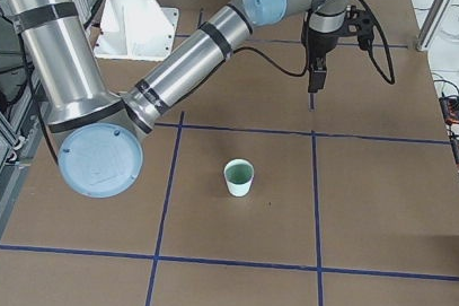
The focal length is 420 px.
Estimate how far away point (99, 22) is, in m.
1.458
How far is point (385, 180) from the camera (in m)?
1.152
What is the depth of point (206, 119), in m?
1.268
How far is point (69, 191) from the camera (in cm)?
112.5
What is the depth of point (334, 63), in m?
1.406
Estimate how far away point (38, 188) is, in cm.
112.9
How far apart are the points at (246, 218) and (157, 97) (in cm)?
45.5
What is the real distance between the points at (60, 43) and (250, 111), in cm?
76.4
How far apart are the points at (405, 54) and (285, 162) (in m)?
0.619
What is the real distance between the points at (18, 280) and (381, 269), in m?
0.869
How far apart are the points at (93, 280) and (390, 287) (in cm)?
70.5
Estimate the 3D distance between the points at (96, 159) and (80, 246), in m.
0.529
